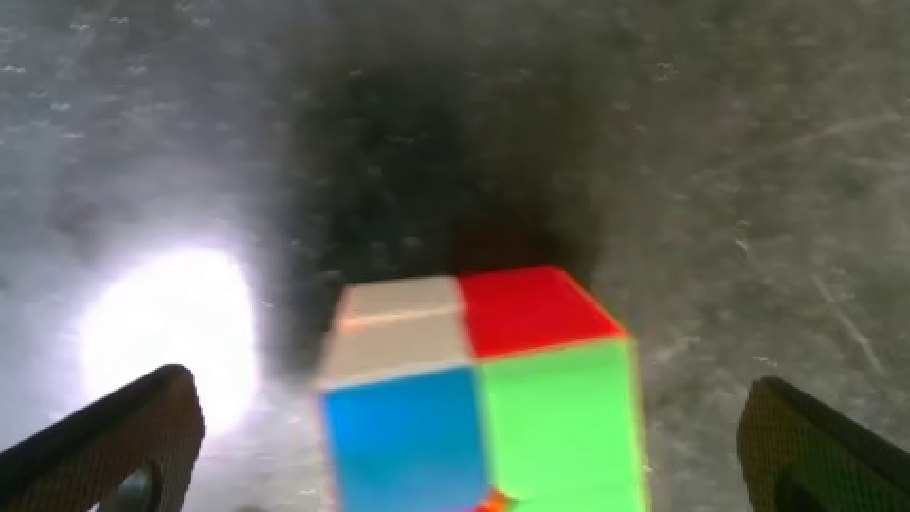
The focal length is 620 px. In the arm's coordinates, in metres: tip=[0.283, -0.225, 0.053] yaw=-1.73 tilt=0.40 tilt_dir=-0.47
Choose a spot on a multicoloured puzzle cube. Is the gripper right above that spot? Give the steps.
Multicoloured puzzle cube: pixel (484, 404)
Going straight down, the gripper lands at: (469, 374)
Error right in the picture ≈ 0.003 m
Error up in the picture ≈ -0.005 m
Picture right, in the arm's axes = (cos(yaw), sin(yaw)) = (cos(-1.73), sin(-1.73)) = (-0.159, -0.987)
Picture up, in the arm's axes = (-sin(yaw), cos(yaw)) = (0.987, -0.159)
Move = error right × picture right + error up × picture up = 0.003 × (-0.159, -0.987) + (-0.005) × (0.987, -0.159) = (-0.005, -0.002) m
Goal = tip + move = (0.283, -0.225) + (-0.005, -0.002) = (0.278, -0.227) m
Distance to move = √((-0.005)² + (-0.002)²) = 0.005 m
Lined up (within 0.02 m)? 0.005 < 0.02, so yes
